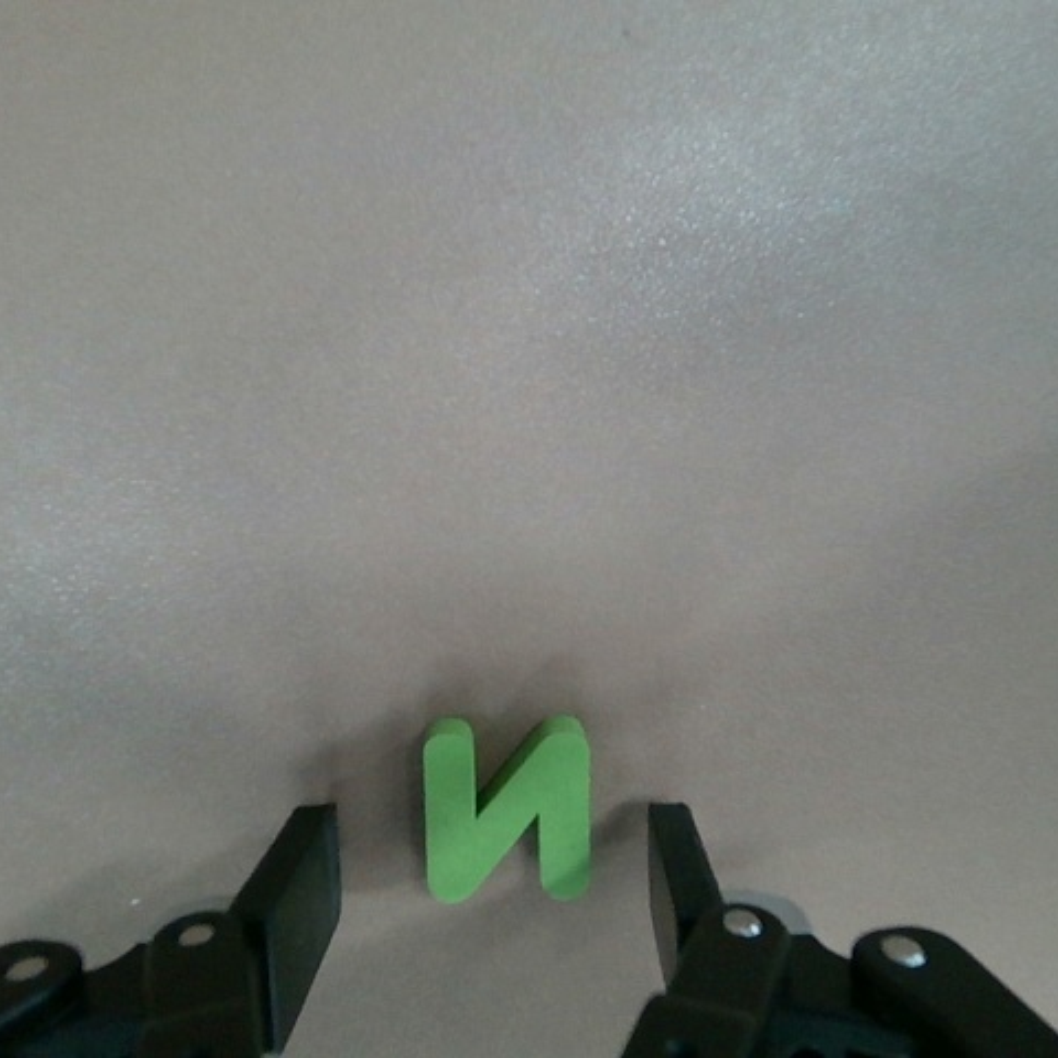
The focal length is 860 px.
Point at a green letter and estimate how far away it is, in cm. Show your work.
Pixel: (545, 781)
Edges: (426, 811), (589, 808)
Size in pixels = √((589 − 426)² + (811 − 808)²) = 163 px
Real size ≈ 2.9 cm
Distance from the camera = focal length × real size / size in pixels = 860 × 2.9 / 163 = 15.3 cm
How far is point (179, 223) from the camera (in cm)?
14.7
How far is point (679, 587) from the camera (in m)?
0.158
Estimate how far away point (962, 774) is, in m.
0.164
